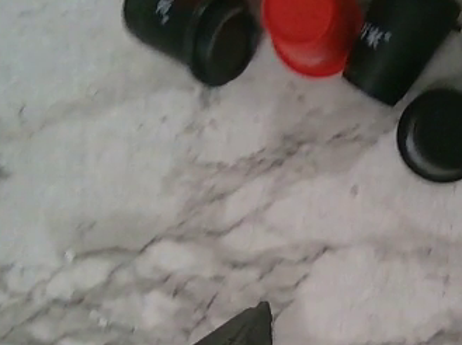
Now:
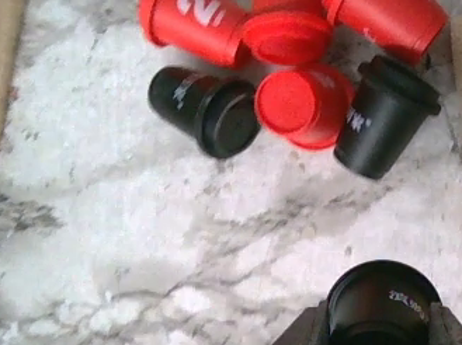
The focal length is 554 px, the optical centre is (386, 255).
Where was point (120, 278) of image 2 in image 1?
[83, 234]
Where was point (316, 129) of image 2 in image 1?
[327, 46]
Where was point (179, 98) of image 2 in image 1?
[162, 12]
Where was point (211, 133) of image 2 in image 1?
[203, 51]
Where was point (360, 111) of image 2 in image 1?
[377, 24]
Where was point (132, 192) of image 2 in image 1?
[98, 134]
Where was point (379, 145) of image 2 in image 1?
[396, 64]
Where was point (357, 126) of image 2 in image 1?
[374, 42]
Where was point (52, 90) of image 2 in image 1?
out of view
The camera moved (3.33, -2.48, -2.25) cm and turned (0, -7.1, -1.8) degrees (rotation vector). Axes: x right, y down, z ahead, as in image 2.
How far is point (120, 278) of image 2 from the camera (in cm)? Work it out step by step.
Match in image 1: (83, 234)
Lens distortion: small
Corrected for the turn = (83, 234) rotated by (0, 7.1, 1.8) degrees = (168, 227)
Shift in y = 227 - 278 = -51 px
Pixels from centre = 227 - 255 = -28 px
Depth = (focal length * move down - pixels from centre * move ahead) / shift = (554 * (-2.48) - (-28) * (-2.25)) / (-51) = (-1373.92 - 63) / (-51) = -1436.92 / (-51) = 28.2 cm
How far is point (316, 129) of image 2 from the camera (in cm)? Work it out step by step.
Match in image 1: (327, 46)
Lens distortion: small
Corrected for the turn = (327, 46) rotated by (0, 7.1, 1.8) degrees = (402, 46)
Shift in x = 402 - 316 = 86 px
Pixels from centre = 402 - 386 = 16 px
Depth = (focal length * move right - pixels from centre * move ahead) / shift = (554 * 3.33 - 16 * (-2.25)) / 86 = (1844.82 - (-36)) / 86 = 1880.82 / 86 = 21.9 cm
